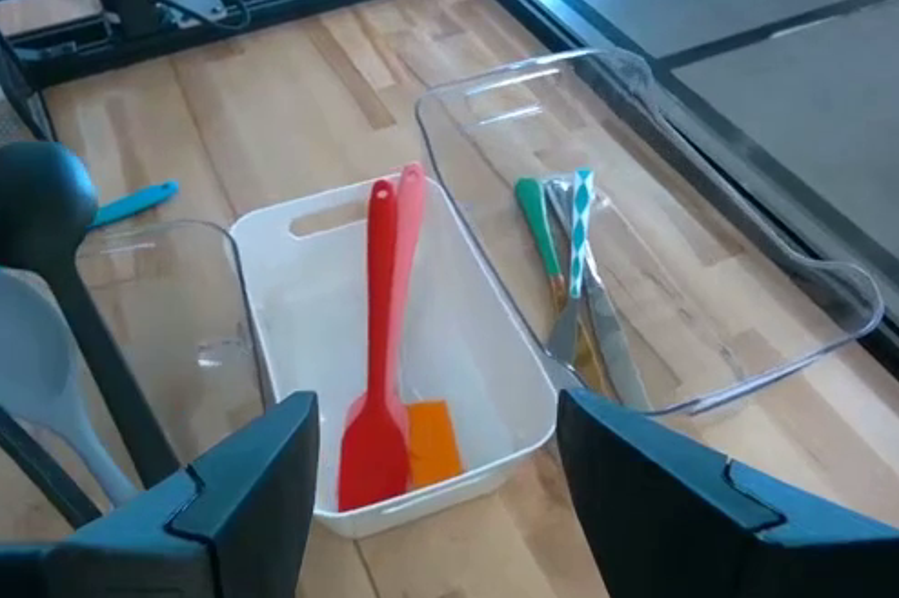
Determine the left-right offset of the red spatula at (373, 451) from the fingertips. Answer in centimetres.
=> 2.2 centimetres left
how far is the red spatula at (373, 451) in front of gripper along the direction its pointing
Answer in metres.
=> 0.199 metres
